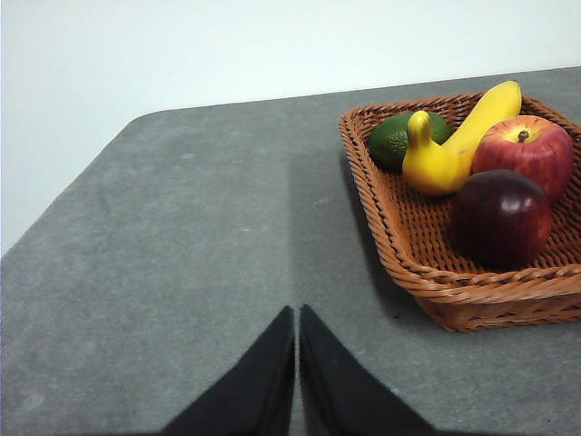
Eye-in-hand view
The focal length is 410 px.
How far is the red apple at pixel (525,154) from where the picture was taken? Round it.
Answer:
Around 30 centimetres.
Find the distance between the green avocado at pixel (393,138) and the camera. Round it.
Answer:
Around 39 centimetres.
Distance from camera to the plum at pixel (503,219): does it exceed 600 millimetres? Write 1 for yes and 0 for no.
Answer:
0
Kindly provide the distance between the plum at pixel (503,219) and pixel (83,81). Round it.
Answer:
Around 68 centimetres.
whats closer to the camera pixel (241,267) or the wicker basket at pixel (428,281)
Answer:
The wicker basket at pixel (428,281).
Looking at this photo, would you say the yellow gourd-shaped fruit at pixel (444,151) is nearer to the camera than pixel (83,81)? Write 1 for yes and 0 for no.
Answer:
1
